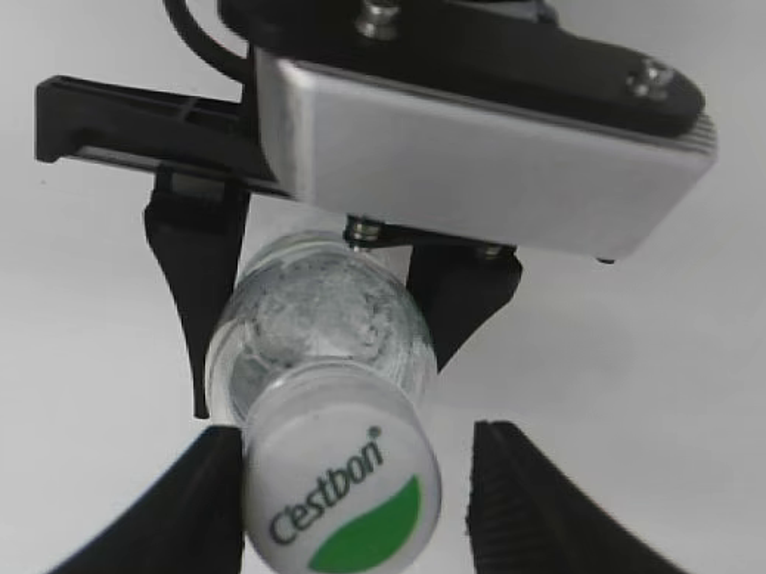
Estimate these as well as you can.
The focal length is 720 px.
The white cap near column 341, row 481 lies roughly 1.4 centimetres from the fingertips.
